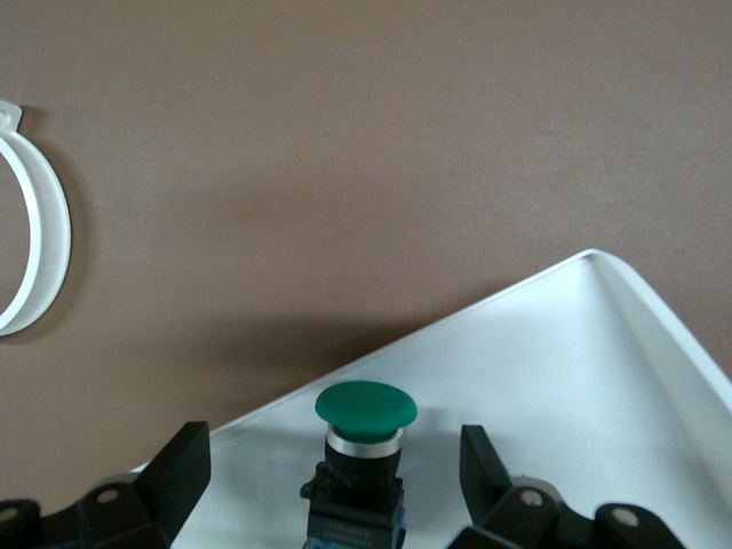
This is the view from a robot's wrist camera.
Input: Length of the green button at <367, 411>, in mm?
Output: approximately 38 millimetres
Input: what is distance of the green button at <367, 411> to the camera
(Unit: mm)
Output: approximately 167 millimetres
